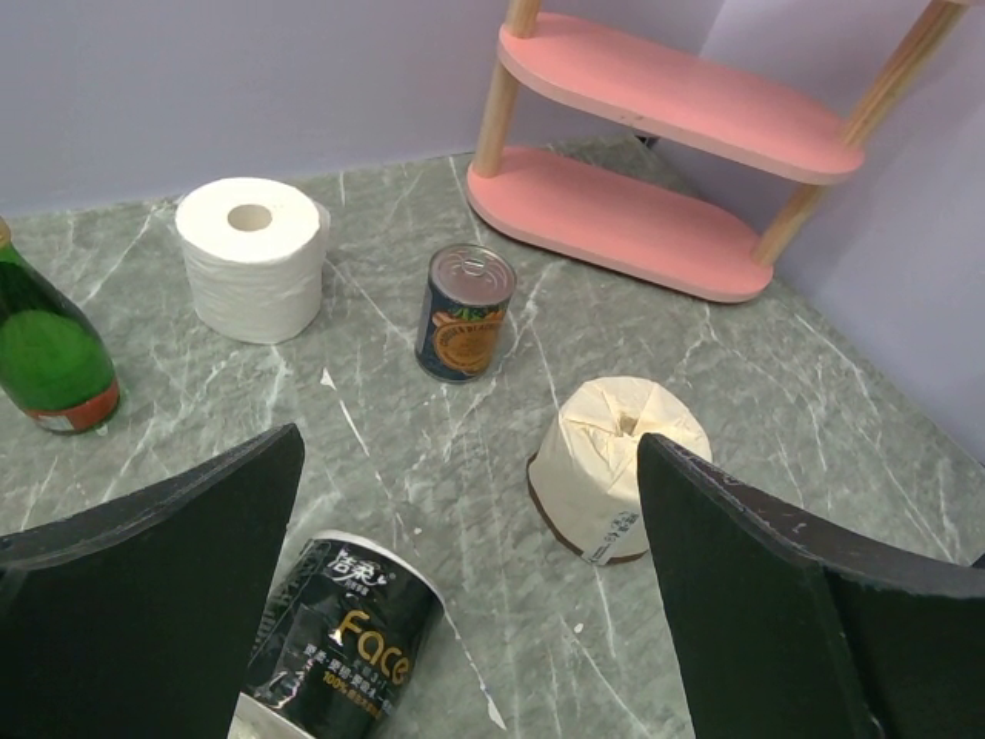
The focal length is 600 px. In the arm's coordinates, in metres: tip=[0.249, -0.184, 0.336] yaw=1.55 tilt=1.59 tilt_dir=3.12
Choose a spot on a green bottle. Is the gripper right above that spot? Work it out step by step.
Green bottle: pixel (56, 365)
Where the gripper would land: (382, 680)
Offset right in the picture ≈ -0.242 m
Offset up in the picture ≈ 0.177 m
Picture right, in the arm's axes = (cos(yaw), sin(yaw)) = (cos(1.55), sin(1.55)) = (0.021, 1.000)
Picture up, in the arm's axes = (-sin(yaw), cos(yaw)) = (-1.000, 0.021)
Move = offset right × picture right + offset up × picture up = -0.242 × (0.021, 1.000) + 0.177 × (-1.000, 0.021) = (-0.182, -0.238) m
Target = tip + move = (0.249, -0.184) + (-0.182, -0.238) = (0.067, -0.422) m
Length of the move = √((-0.182)² + (-0.238)²) = 0.300 m
Lined up (within 0.02 m)? 0.300 ≥ 0.02, so no
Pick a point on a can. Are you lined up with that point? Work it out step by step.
Can: pixel (470, 280)
Where the gripper would land: (382, 680)
Offset right in the picture ≈ 0.032 m
Offset up in the picture ≈ 0.299 m
Picture right, in the arm's axes = (cos(yaw), sin(yaw)) = (cos(1.55), sin(1.55)) = (0.021, 1.000)
Picture up, in the arm's axes = (-sin(yaw), cos(yaw)) = (-1.000, 0.021)
Move = offset right × picture right + offset up × picture up = 0.032 × (0.021, 1.000) + 0.299 × (-1.000, 0.021) = (-0.298, 0.038) m
Target = tip + move = (0.249, -0.184) + (-0.298, 0.038) = (-0.049, -0.146) m
Length of the move = √((-0.298)² + 0.038²) = 0.300 m
Lined up (within 0.02 m)? 0.300 ≥ 0.02, so no
